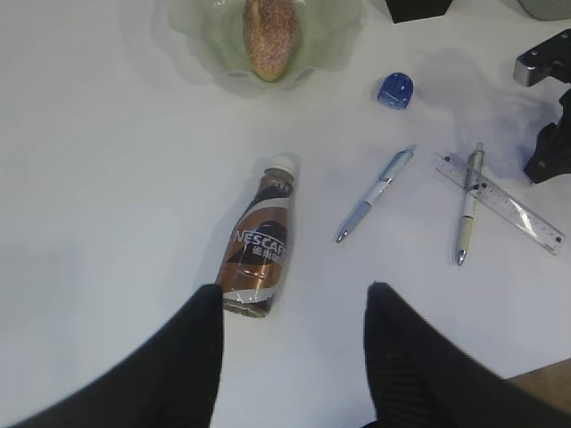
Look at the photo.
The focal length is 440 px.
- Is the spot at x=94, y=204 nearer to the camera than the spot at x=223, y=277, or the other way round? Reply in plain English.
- That's the spot at x=223, y=277.
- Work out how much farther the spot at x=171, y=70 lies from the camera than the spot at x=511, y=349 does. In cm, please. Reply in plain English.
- by 8 cm
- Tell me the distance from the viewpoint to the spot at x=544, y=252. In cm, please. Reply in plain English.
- Estimated at 48 cm.
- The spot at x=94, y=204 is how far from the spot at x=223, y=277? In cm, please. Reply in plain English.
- Roughly 18 cm.
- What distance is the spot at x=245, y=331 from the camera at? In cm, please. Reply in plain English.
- Around 44 cm.
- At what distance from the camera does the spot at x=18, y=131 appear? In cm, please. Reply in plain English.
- 49 cm from the camera.
